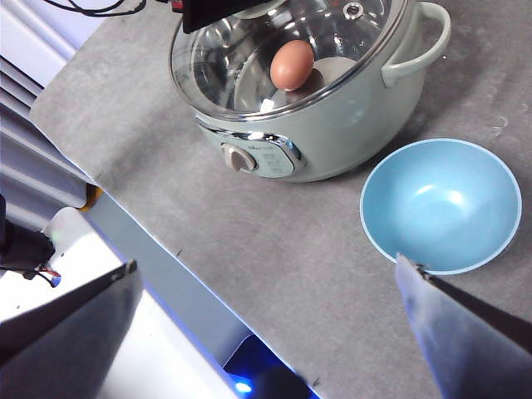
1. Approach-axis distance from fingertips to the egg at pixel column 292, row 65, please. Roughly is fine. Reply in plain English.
Something like 302 mm.
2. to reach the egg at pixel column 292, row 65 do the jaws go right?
Yes
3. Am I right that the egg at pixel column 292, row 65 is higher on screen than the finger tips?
Yes.
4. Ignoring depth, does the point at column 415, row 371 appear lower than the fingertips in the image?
Yes.
